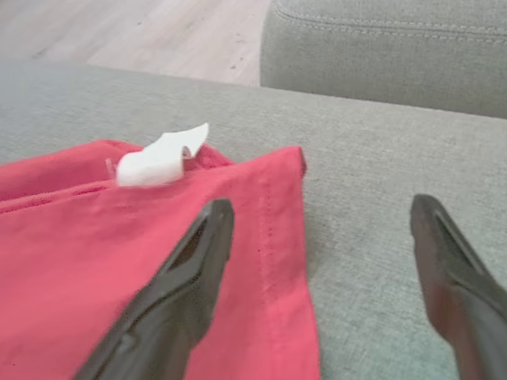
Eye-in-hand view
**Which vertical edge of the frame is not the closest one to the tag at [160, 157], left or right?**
right

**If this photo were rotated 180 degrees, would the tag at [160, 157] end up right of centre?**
yes

